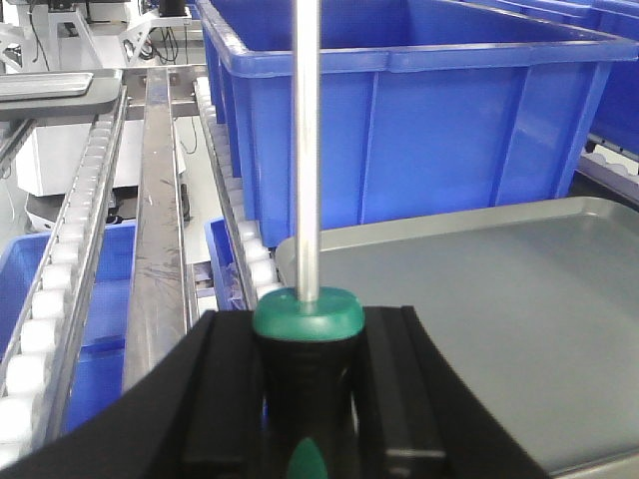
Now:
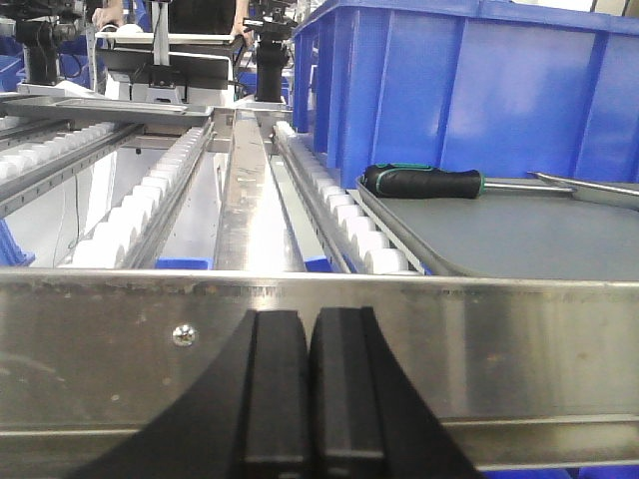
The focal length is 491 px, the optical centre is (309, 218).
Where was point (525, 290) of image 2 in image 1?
out of view
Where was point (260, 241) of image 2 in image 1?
hidden
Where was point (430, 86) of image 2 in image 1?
[345, 141]
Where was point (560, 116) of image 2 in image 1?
[480, 149]
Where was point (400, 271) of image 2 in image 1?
hidden
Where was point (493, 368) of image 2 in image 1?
out of view
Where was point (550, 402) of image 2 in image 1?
out of view
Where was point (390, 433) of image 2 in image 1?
on the gripper
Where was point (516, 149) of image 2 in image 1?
[437, 185]
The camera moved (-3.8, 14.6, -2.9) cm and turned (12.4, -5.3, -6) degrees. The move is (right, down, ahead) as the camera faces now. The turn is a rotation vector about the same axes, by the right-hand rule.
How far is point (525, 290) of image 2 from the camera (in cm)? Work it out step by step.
Same point in image 1: out of view, so can't triangulate
Depth by eye: about 20.3 cm
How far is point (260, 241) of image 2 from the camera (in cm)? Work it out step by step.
Same point in image 1: hidden, so can't triangulate
Depth by eye: about 27.2 cm
